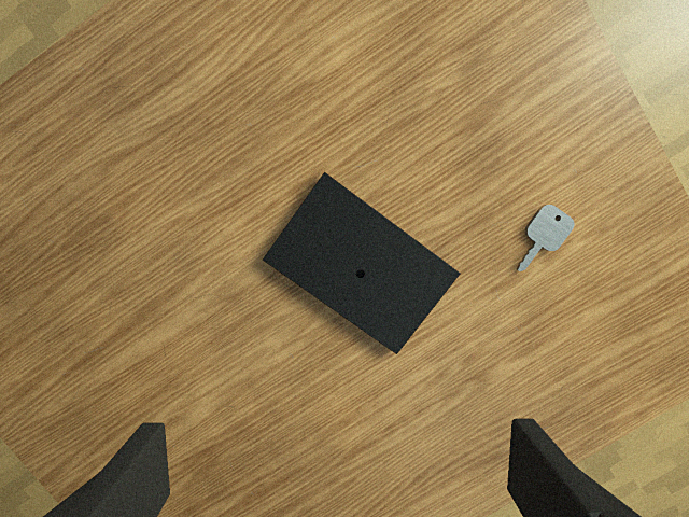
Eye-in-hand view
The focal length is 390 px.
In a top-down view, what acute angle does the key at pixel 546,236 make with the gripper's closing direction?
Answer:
57 degrees
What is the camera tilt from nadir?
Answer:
9 degrees
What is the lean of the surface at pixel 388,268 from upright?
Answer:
90 degrees
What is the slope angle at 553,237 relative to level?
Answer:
0 degrees
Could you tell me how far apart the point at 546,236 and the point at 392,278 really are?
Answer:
10.8cm
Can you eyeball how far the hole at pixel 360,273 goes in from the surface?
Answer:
0.7cm
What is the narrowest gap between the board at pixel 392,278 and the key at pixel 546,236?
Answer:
4.1cm
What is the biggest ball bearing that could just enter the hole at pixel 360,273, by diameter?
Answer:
0.6cm
